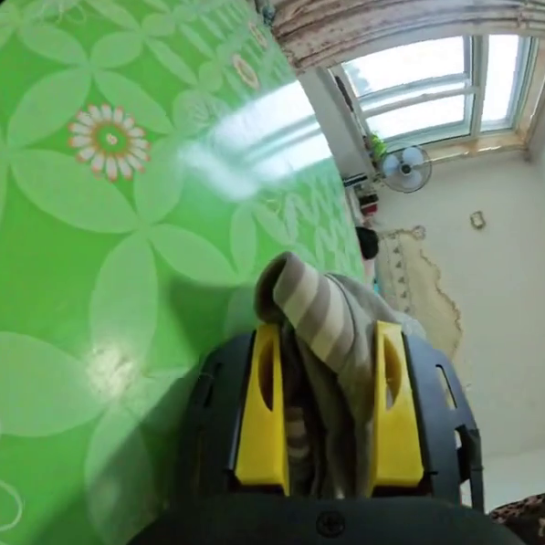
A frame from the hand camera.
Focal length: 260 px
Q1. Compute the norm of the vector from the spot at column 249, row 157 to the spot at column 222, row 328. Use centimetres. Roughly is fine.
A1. About 18 centimetres.

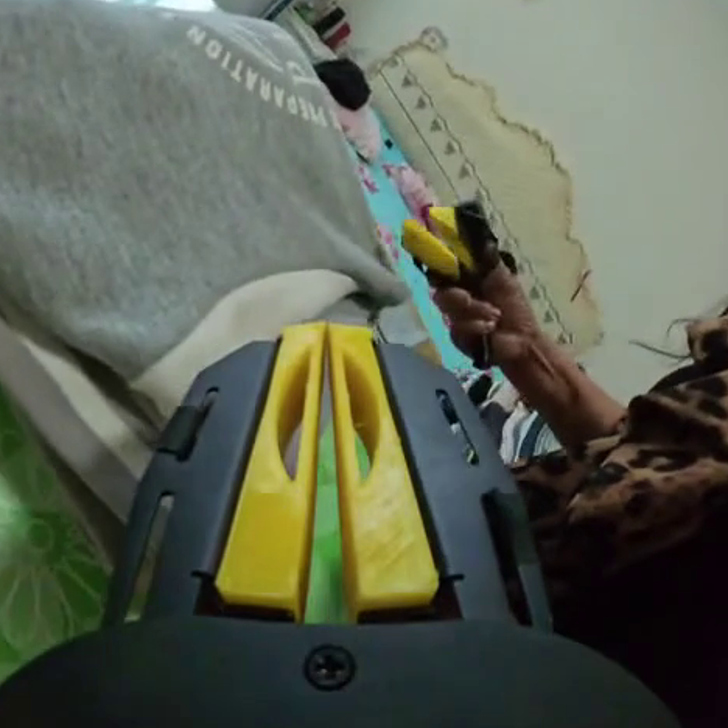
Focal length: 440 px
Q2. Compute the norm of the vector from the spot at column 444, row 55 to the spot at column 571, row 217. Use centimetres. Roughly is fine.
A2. About 137 centimetres.

